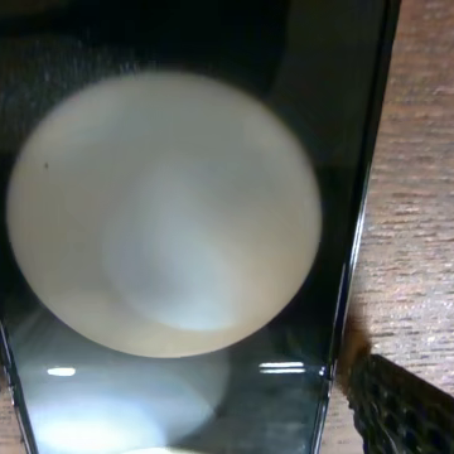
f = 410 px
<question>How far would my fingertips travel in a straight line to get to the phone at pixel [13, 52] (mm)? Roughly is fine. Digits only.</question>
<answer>74</answer>
